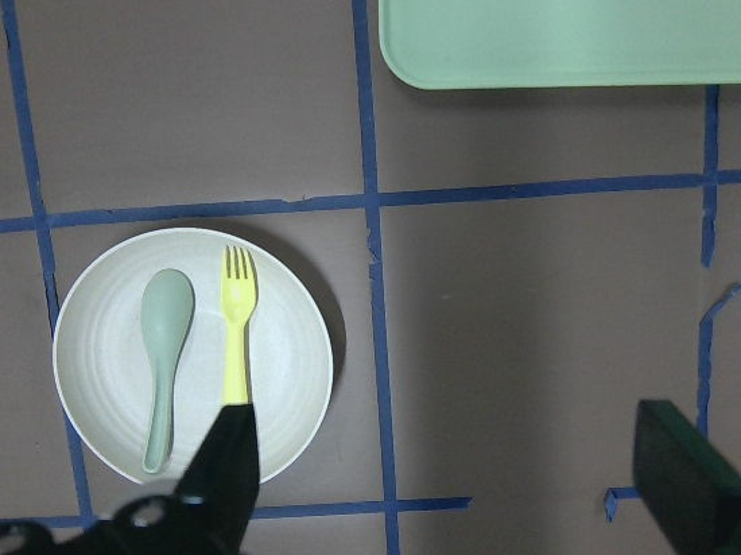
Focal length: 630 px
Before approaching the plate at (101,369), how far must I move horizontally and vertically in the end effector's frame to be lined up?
23.8 centimetres left / 9.9 centimetres down.
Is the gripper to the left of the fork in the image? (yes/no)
No.
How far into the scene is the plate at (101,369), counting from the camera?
46.6 centimetres.
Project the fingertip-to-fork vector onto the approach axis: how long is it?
28.9 centimetres.
